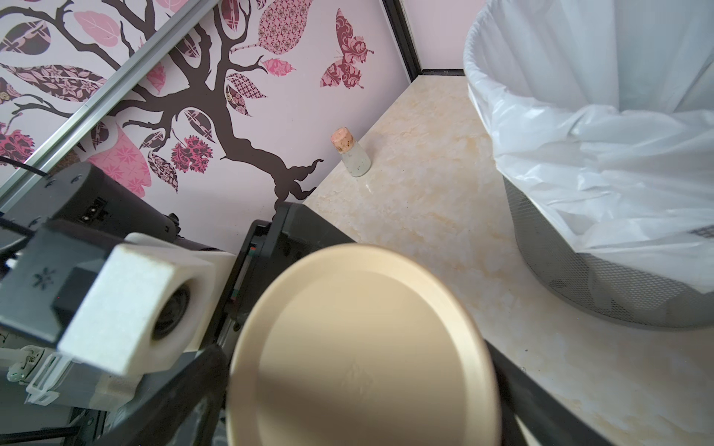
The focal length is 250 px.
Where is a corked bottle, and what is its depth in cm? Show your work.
Position in the image: (355, 158)
Edge pixels: (336, 131), (364, 173)
Apparent span = sqrt((364 - 336)^2 + (173 - 131)^2) = 50 px
Actual span ≈ 12.0 cm
Depth = focal length * actual span / apparent span = 250 * 12.0 / 50 = 60.0 cm
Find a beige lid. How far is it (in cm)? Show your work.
Position in the image: (338, 316)
Edge pixels: (237, 344), (485, 344)
Apparent span = 485 - 237 = 248 px
Actual span ≈ 7.9 cm
Depth = focal length * actual span / apparent span = 250 * 7.9 / 248 = 8.0 cm
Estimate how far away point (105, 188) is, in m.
0.143
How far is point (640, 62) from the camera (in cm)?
24.7
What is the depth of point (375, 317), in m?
0.082
